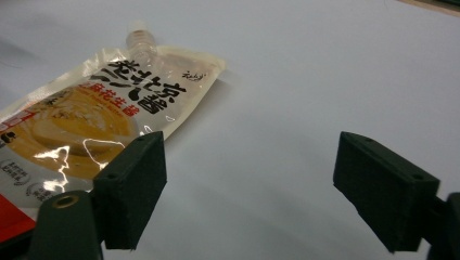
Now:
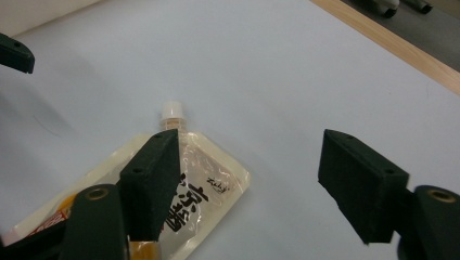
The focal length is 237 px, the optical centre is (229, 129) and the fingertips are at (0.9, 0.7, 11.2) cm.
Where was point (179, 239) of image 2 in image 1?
[158, 122]
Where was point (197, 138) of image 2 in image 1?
[167, 48]
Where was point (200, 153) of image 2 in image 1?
[171, 56]
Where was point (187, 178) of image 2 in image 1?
[162, 79]
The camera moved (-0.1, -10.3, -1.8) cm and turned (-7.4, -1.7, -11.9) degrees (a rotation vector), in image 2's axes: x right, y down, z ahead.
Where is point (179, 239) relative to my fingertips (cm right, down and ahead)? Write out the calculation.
Match in image 1: (158, 122)
Lens distortion: small
Corrected for the turn = (158, 122) rotated by (7.4, 1.7, 11.9) degrees = (171, 77)
Disparity in y = 77 - 239 = -162 px
Pixels from centre = 77 - 129 = -52 px
Depth = (focal length * move down - pixels from centre * move ahead) / disparity = (237 * (-10.3) - (-52) * (-1.8)) / (-162) = (-2441.1 - 93.6) / (-162) = -2534.7 / (-162) = 15.6 cm
Right of the camera = (x - centre x) * depth / focal length = (179 - 229) * 15.6 / 237 = -3.3 cm
Down from the camera = (y - centre y) * depth / focal length = (239 - 129) * 15.6 / 237 = 7.2 cm
Offset = (right, down, depth) - fingertips = (-3.3, 7.2, 15.6) - (0.9, 0.7, 11.2) = (-4.2, 6.5, 4.4) cm
Between the fingers? no
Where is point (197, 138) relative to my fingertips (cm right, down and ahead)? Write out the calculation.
Match in image 1: (167, 48)
Lens distortion: small
Corrected for the turn = (167, 48) rotated by (7.4, 1.7, 11.9) degrees = (193, 2)
Disparity in y = 2 - 138 = -136 px
Pixels from centre = 2 - 129 = -127 px
Depth = (focal length * move down - pixels from centre * move ahead) / disparity = (237 * (-10.3) - (-127) * (-1.8)) / (-136) = (-2441.1 - 228.6) / (-136) = -2669.7 / (-136) = 19.6 cm
Right of the camera = (x - centre x) * depth / focal length = (197 - 229) * 19.6 / 237 = -2.6 cm
Down from the camera = (y - centre y) * depth / focal length = (138 - 129) * 19.6 / 237 = 0.7 cm
Offset = (right, down, depth) - fingertips = (-2.6, 0.7, 19.6) - (0.9, 0.7, 11.2) = (-3.5, 0.0, 8.4) cm
Between the fingers? no
